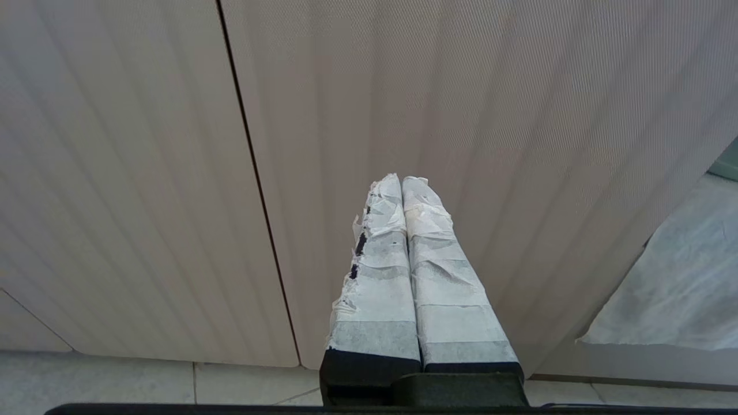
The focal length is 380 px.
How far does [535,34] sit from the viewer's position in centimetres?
26.2

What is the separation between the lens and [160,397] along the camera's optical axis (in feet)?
2.21

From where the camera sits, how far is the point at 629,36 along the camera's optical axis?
0.26m

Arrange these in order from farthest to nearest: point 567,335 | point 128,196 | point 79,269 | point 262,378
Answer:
point 262,378
point 567,335
point 79,269
point 128,196

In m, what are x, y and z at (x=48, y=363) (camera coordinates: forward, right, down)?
(0.695, -0.614, 0.291)

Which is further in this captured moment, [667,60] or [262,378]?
[262,378]

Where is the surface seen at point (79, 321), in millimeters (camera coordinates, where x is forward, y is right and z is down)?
(569, -454, 172)

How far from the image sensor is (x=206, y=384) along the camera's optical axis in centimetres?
69.0

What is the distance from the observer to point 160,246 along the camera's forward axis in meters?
0.43

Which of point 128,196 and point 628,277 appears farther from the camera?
point 628,277

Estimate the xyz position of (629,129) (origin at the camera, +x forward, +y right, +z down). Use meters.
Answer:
(0.316, 0.219, -0.068)

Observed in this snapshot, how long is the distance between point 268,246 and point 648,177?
39.5 cm

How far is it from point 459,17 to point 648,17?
0.13 meters

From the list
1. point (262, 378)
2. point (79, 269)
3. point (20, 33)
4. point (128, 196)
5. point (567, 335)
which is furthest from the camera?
point (262, 378)

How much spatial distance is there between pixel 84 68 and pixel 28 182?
0.556 ft

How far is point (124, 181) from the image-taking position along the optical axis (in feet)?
1.19

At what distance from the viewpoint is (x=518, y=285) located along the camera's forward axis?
474 millimetres

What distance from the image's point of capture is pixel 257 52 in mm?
274

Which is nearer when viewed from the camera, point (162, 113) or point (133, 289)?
point (162, 113)

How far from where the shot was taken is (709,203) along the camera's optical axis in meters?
0.43

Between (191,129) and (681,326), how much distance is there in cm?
72.9

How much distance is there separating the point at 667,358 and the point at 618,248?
44.9cm

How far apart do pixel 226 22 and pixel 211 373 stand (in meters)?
0.66
